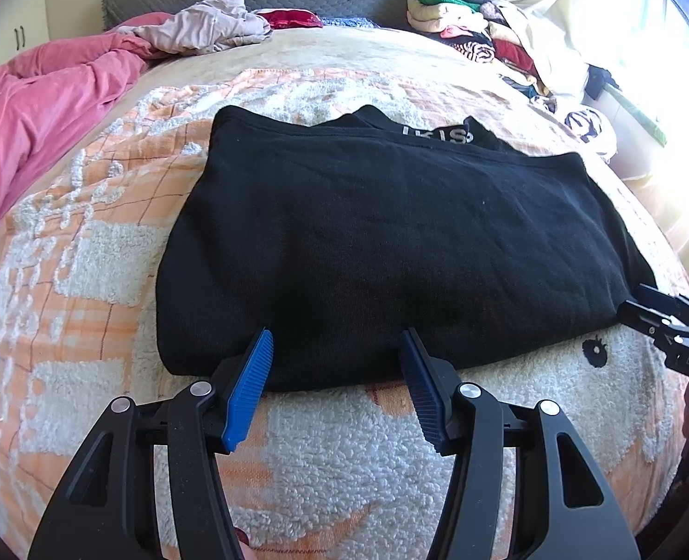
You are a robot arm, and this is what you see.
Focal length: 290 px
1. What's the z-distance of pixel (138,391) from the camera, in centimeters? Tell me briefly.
11.2 cm, roughly.
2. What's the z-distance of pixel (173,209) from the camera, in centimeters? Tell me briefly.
18.3 cm, roughly.
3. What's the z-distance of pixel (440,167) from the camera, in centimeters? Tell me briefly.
20.7 cm, roughly.
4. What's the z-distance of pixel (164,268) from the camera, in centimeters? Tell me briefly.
12.3 cm, roughly.
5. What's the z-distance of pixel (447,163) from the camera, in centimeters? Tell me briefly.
21.4 cm, roughly.
